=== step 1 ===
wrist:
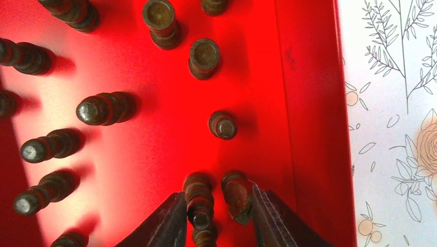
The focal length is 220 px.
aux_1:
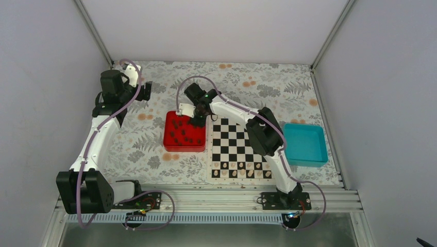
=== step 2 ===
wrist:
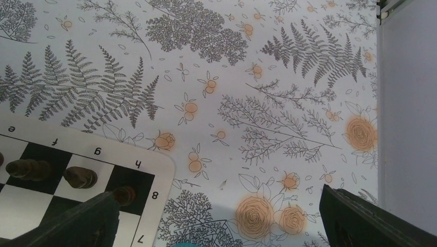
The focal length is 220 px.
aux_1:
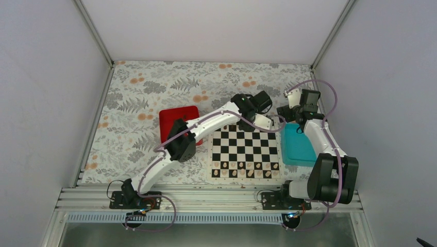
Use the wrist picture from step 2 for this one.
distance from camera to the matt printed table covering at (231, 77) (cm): 25.6
